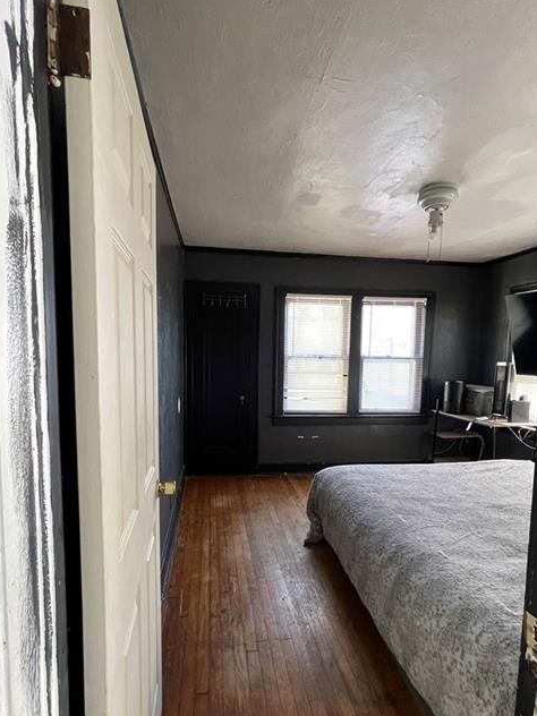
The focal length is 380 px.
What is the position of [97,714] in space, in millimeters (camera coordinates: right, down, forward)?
(-285, 596, 598)

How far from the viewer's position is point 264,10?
1309 mm

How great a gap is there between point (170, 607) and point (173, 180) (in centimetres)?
257

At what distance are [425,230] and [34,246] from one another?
362 cm

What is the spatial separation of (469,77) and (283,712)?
103 inches

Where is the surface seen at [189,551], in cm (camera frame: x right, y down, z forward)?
(-56, 139, 265)

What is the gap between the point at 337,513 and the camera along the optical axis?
232 cm

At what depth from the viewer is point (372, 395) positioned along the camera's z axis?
15.2 ft

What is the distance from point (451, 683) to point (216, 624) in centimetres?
118

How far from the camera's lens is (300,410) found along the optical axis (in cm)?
451

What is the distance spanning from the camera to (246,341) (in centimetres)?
434

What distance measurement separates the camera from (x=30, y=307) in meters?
0.47

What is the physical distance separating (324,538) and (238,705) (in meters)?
1.38

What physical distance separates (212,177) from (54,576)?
2.43 m

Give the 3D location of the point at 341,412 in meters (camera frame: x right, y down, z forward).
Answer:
(0.87, 0.67, 4.56)

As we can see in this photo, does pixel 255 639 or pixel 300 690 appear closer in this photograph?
pixel 300 690

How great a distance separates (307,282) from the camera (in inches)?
175

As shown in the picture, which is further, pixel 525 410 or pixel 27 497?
pixel 525 410

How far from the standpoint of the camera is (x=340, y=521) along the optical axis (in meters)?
2.24

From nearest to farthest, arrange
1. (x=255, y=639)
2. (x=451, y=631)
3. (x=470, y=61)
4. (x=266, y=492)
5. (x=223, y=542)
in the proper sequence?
1. (x=451, y=631)
2. (x=470, y=61)
3. (x=255, y=639)
4. (x=223, y=542)
5. (x=266, y=492)

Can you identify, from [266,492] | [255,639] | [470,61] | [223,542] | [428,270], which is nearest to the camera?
[470,61]

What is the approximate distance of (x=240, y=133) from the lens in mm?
1979

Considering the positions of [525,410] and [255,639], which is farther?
[525,410]
